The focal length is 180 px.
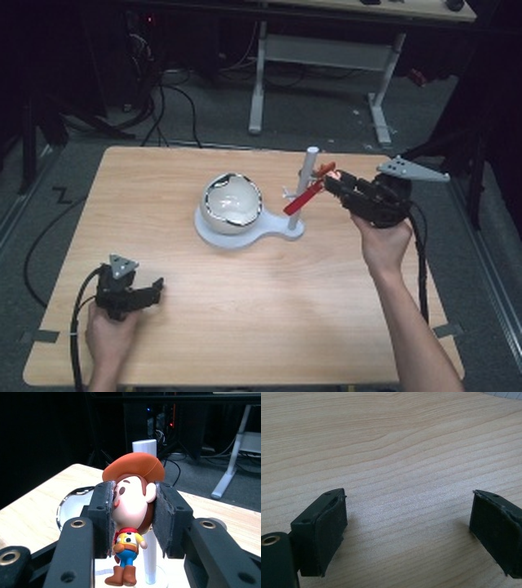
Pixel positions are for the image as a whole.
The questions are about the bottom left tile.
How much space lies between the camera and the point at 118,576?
0.077 meters

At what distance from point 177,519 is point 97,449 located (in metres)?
1.433

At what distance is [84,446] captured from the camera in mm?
1421

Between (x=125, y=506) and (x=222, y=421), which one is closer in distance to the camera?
(x=125, y=506)

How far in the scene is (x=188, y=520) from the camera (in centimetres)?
7.7

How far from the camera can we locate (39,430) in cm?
104.2

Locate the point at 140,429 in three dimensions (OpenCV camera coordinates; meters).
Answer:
(0.084, -0.513, 1.505)

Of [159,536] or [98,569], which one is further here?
[98,569]

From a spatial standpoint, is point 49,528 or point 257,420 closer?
point 49,528

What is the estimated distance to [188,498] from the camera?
18.62 inches

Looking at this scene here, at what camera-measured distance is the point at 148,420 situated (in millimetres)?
1625

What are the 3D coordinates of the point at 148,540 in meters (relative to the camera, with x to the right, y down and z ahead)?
(0.023, 0.064, 0.226)

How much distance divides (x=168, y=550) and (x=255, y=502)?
1489 millimetres

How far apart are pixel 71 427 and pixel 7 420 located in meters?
0.444

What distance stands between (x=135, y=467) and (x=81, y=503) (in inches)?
10.67

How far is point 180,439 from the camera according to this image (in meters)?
1.864

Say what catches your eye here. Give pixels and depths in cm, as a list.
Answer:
- orange hat (135, 466): 11.1 cm

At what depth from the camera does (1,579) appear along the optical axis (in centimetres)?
4.6
